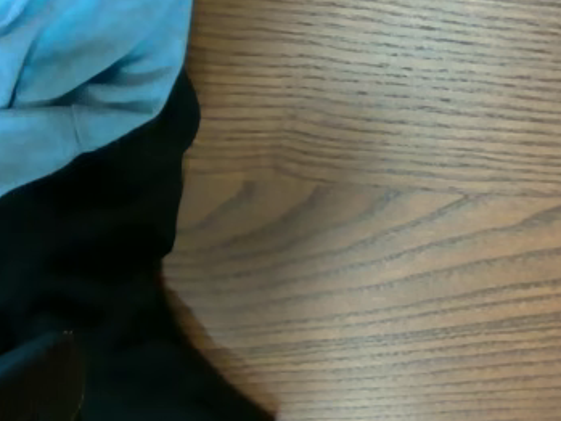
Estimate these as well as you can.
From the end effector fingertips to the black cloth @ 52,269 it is 5.8 inches.
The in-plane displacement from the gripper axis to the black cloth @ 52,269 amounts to 4.2 inches left and 1.8 inches down.
